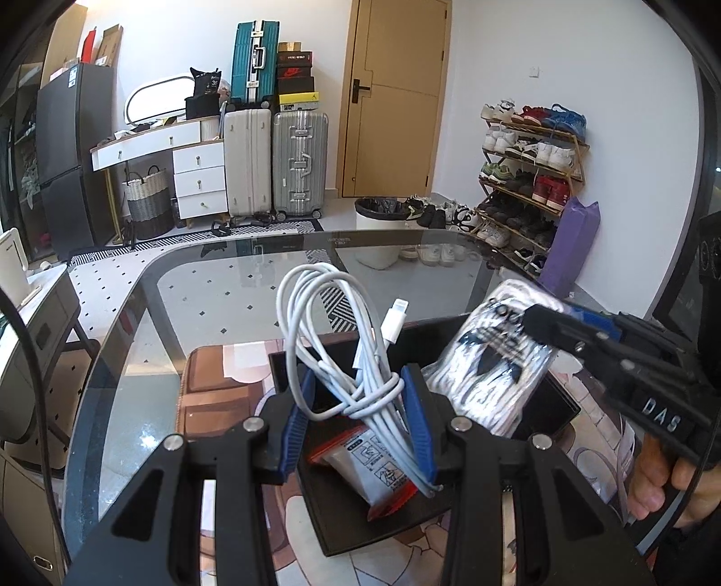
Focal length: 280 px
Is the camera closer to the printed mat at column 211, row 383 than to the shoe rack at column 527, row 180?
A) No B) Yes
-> B) Yes
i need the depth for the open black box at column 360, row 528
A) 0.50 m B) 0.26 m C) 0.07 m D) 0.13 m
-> D) 0.13 m
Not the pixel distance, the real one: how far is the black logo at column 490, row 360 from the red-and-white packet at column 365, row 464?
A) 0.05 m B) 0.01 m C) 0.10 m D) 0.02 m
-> C) 0.10 m
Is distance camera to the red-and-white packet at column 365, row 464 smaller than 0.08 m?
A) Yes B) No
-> B) No
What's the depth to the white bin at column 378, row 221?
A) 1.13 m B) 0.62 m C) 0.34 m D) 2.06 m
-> A) 1.13 m
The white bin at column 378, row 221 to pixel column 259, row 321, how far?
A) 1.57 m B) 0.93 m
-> B) 0.93 m
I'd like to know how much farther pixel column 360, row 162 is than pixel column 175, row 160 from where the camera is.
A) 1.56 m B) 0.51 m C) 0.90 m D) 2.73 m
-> C) 0.90 m
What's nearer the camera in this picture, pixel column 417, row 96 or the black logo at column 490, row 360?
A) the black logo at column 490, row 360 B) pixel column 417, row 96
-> A) the black logo at column 490, row 360
